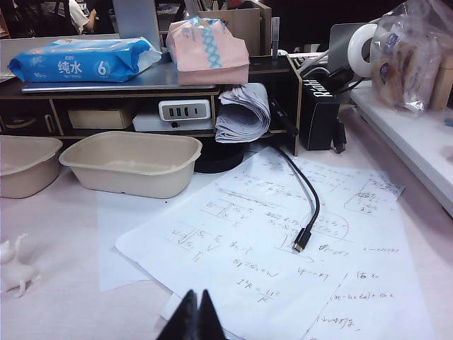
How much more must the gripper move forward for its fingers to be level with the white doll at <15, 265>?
144 mm.
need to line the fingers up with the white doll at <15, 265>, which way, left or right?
Left.
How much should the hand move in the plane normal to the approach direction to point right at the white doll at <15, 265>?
Left: 195 mm / down: 153 mm.
